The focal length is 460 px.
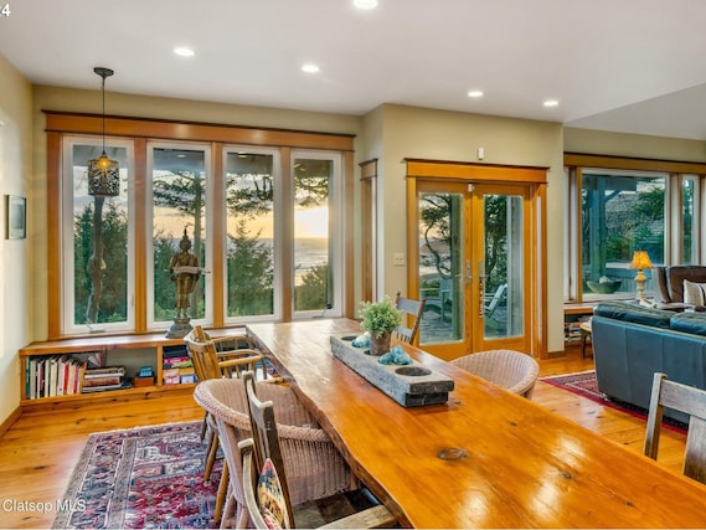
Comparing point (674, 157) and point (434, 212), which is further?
point (674, 157)

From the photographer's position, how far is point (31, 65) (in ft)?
11.8

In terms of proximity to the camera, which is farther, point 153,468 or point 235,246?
point 235,246

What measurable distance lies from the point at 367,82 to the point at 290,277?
6.77 ft

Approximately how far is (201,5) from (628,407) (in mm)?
4325

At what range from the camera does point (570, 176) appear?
628 centimetres

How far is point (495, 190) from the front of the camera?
209 inches

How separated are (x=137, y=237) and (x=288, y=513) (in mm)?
3894

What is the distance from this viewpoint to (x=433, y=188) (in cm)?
501

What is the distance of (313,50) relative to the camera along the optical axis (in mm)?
3371

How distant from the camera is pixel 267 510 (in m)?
1.07

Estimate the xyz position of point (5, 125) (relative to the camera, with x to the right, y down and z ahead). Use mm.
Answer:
(-2568, -1027, 3415)

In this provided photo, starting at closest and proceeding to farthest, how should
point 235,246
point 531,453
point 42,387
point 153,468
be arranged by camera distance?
point 531,453 < point 153,468 < point 42,387 < point 235,246

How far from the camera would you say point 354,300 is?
5074 mm

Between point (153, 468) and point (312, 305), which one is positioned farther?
point (312, 305)

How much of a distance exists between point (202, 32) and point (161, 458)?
9.16 feet

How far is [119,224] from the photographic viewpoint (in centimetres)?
437

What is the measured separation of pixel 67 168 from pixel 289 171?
6.72 feet

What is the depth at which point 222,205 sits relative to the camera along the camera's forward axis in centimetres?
466

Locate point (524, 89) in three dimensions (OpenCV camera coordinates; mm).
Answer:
(1578, -1612, 4288)

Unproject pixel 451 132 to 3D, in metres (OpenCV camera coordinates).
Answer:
(1.04, -1.41, 4.94)

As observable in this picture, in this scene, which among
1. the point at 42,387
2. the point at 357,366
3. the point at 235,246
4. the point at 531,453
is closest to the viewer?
the point at 531,453

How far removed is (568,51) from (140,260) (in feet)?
13.2
